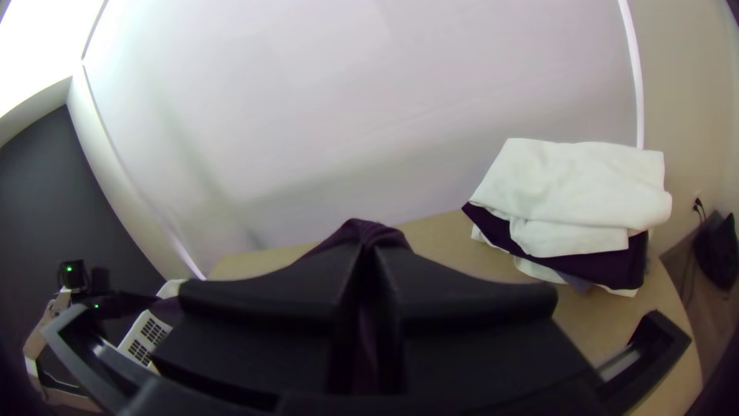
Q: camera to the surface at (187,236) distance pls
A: About 0.967 meters.
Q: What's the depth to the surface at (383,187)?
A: About 0.687 meters.
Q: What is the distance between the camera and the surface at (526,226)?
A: About 0.328 meters.
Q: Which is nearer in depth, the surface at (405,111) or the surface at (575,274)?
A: The surface at (575,274).
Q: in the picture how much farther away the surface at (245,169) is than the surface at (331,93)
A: About 0.152 meters.
